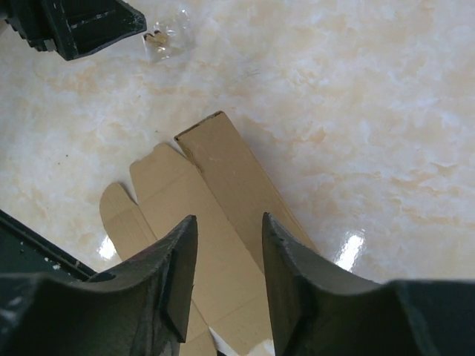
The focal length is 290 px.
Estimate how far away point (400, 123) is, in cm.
32.6
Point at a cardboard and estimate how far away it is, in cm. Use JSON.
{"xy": [172, 190], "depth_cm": 36.0}
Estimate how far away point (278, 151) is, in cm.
34.6
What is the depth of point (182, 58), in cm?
37.6
